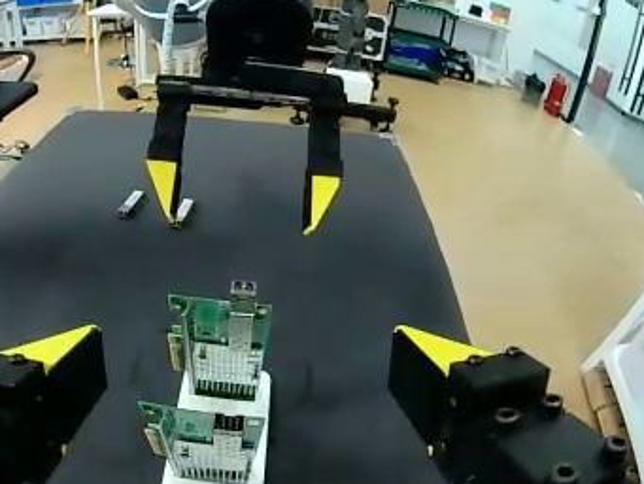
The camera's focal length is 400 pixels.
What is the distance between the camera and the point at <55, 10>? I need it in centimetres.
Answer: 299.5 centimetres
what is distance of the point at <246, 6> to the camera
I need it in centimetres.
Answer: 19.8 centimetres
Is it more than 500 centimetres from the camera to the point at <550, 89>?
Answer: Nope
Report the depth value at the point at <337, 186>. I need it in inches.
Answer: 10.0 inches
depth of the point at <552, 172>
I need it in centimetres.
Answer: 248.0 centimetres
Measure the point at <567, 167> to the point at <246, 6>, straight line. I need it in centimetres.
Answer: 313.1 centimetres
